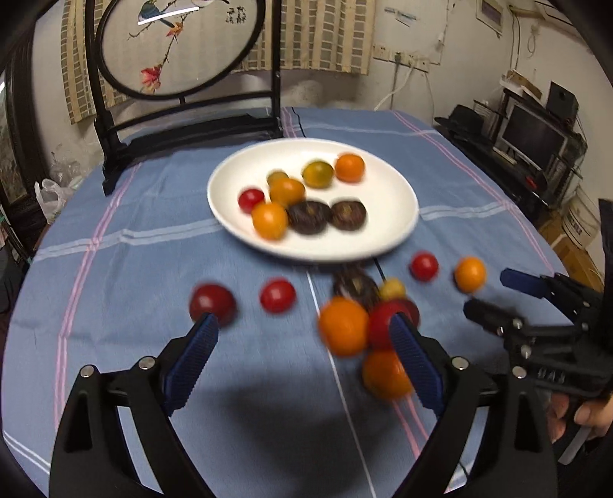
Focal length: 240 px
Left/right direction to push the white oval plate at (388,197) to the glossy red tomato at (277,296): left.
the white oval plate at (388,197) is the destination; in depth from the camera, the glossy red tomato at (277,296) goes farther
In this shot, the vertical image direction of the glossy red tomato at (277,296) with respect to the white oval plate at (388,197) is down.
In camera directions, the dark wrinkled fruit at (309,217) must be moved to the glossy red tomato at (277,296) by 26 mm left, 70 mm down and 52 mm back.
